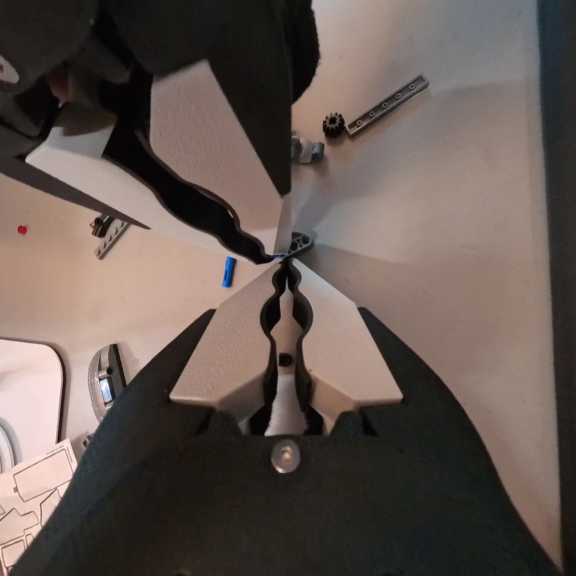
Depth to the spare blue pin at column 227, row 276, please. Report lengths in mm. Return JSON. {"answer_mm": 162}
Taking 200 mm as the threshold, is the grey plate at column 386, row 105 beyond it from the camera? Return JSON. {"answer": false}
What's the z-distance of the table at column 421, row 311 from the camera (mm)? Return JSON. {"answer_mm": 130}
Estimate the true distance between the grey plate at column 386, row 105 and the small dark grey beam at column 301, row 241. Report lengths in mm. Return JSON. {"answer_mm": 93}
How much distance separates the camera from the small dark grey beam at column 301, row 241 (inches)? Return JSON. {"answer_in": 5.8}
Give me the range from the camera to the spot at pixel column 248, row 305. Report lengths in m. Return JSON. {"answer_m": 0.097}
